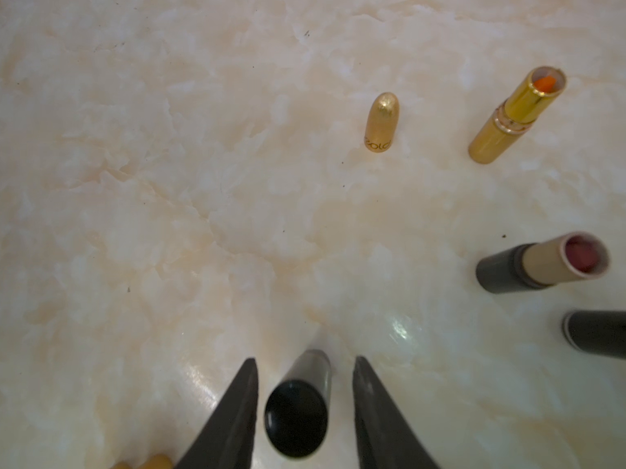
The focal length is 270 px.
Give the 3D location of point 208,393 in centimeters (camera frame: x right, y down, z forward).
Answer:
(-6.1, 8.5, 15.9)

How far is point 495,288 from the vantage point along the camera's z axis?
152 mm

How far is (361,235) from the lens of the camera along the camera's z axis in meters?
0.174

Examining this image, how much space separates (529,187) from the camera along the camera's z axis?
0.567 feet

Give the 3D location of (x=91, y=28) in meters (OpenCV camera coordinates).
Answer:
(-0.208, -0.181, 0.241)

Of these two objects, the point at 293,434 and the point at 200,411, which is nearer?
the point at 293,434

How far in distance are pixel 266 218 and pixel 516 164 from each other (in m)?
0.164

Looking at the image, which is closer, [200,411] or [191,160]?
[200,411]

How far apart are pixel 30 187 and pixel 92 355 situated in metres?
0.139

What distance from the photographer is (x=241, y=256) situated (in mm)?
177

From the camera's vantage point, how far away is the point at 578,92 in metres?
0.185

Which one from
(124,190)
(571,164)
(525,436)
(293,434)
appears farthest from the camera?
(124,190)

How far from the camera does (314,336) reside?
162 millimetres

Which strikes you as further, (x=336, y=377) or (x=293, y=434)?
(x=336, y=377)

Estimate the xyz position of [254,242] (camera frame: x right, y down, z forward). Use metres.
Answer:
(-0.038, 0.004, 0.178)

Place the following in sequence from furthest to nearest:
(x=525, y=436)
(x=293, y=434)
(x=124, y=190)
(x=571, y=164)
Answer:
1. (x=124, y=190)
2. (x=571, y=164)
3. (x=525, y=436)
4. (x=293, y=434)

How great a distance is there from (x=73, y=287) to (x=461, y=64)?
31.0 cm

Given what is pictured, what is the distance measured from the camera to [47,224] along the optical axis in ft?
0.641

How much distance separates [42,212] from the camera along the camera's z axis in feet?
0.651

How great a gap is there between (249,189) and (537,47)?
227 mm

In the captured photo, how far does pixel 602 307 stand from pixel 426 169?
0.115 meters

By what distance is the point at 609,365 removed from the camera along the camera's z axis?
5.83 inches

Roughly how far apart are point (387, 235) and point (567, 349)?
0.347 ft
